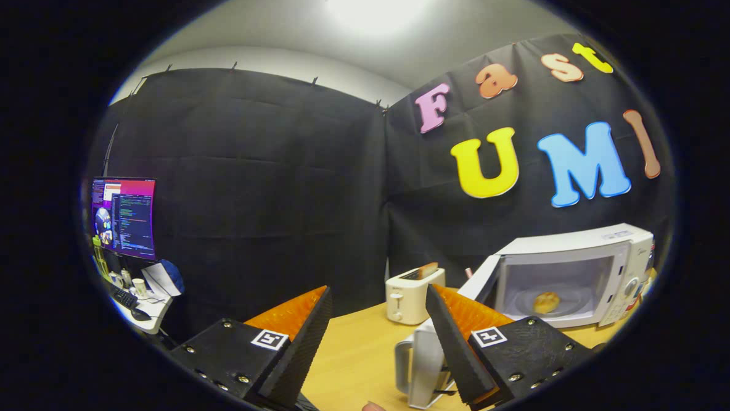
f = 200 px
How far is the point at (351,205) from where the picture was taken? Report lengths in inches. Roughly 40.8 in
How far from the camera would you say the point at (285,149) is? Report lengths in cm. Roughly 86.9 cm
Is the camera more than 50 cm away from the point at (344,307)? Yes
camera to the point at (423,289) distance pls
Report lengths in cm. Roughly 49.8 cm
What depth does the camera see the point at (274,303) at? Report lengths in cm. Roughly 73.2 cm
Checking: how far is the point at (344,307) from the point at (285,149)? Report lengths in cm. Roughly 94.0 cm
